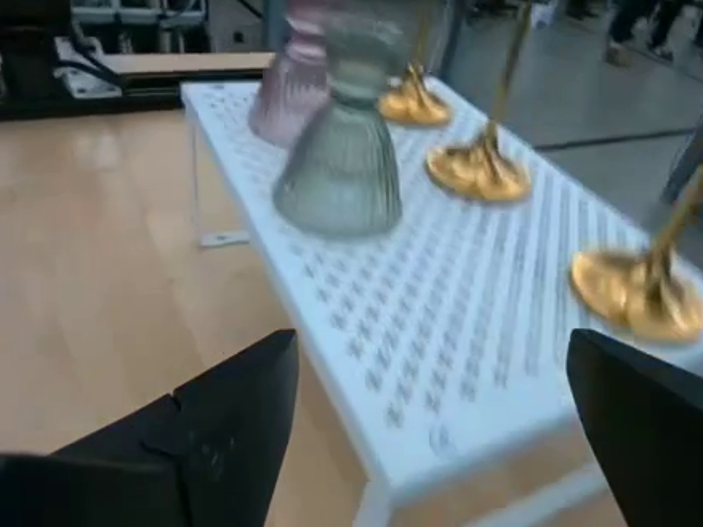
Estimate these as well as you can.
Looking at this photo, what's the depth of the surface at (180, 26)? [millimeters] Format: JSON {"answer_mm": 2061}
what's the real distance the surface at (700, 13) to the surface at (468, 128)
[millimeters] Format: JSON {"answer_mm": 5171}
Depth of the surface at (700, 13) minus depth of the surface at (468, 128)? [millimeters] Format: JSON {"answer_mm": 3793}
What's the distance from my viewpoint to the surface at (253, 398)? [millimeters] Format: JSON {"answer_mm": 81}
